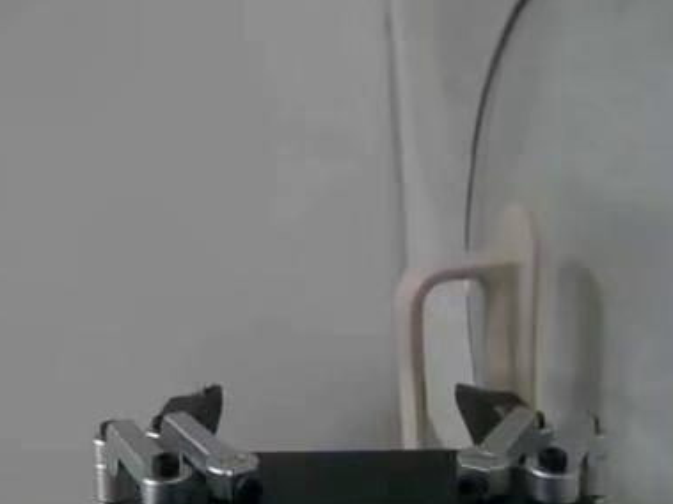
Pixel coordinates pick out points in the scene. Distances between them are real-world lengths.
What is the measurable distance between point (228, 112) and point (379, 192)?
0.560 feet

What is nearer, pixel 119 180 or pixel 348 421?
pixel 119 180

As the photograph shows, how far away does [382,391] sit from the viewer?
64.3 cm

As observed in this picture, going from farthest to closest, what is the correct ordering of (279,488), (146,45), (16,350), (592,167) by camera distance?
(16,350), (146,45), (592,167), (279,488)

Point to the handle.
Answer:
[508, 318]

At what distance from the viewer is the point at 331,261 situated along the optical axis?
2.006ft

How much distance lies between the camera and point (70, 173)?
575 millimetres

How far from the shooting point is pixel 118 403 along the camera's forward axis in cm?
62.8

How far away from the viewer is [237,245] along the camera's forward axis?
602 millimetres

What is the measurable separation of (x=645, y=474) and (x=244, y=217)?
46.2 centimetres

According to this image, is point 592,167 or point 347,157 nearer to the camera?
point 592,167

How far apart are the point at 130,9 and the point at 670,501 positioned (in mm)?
565

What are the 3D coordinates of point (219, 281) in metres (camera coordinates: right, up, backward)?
(-0.124, -0.031, -0.608)

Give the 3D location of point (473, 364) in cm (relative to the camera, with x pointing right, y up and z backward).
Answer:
(9.0, -7.5, -39.0)

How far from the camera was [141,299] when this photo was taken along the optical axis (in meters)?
0.606

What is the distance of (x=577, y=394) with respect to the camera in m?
0.236

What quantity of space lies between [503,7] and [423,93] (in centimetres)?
18.4

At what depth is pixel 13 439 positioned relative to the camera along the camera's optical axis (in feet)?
2.061
